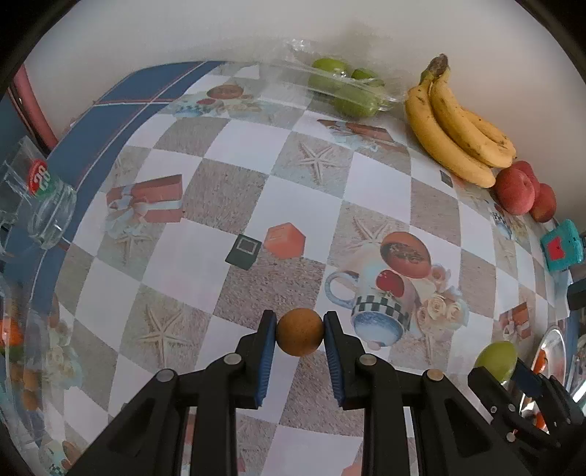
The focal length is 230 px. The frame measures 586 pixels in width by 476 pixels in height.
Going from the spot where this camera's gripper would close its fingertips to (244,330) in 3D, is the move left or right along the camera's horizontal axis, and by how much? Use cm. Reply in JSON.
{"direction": "left", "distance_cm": 3.6}

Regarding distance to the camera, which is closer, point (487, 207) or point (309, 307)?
point (309, 307)

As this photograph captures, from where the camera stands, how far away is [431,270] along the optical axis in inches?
6.97

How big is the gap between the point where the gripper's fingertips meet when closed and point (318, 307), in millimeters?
31

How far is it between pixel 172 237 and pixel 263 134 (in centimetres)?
13.2

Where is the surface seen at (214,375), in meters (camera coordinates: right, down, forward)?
(-0.027, 0.039, 0.063)

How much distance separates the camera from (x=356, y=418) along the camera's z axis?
0.431 ft

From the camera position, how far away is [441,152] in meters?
0.210

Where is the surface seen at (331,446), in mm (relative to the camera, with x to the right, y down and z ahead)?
(26, 140, 121)

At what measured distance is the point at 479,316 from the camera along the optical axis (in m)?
0.167

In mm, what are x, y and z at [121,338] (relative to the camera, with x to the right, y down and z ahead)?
(-138, 64, 128)

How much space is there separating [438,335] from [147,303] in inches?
9.42

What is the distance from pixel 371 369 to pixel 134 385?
168 mm

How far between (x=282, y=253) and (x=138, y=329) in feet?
0.420

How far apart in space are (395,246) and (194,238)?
0.540ft

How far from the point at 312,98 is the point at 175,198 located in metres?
0.216

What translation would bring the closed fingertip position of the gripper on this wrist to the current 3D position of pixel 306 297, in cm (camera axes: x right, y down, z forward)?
(0.7, -0.7, 2.8)

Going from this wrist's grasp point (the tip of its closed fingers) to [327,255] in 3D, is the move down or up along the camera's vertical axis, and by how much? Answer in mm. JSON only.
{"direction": "up", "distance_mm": 37}

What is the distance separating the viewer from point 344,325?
0.508ft

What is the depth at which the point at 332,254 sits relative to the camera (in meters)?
0.171

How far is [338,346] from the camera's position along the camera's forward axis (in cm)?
8.3

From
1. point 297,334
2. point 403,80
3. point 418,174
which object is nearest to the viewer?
point 297,334

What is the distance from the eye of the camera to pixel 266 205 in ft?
0.582

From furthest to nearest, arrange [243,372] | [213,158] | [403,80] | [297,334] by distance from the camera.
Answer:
1. [403,80]
2. [213,158]
3. [297,334]
4. [243,372]

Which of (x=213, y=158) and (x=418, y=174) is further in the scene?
(x=418, y=174)

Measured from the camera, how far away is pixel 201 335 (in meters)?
0.141
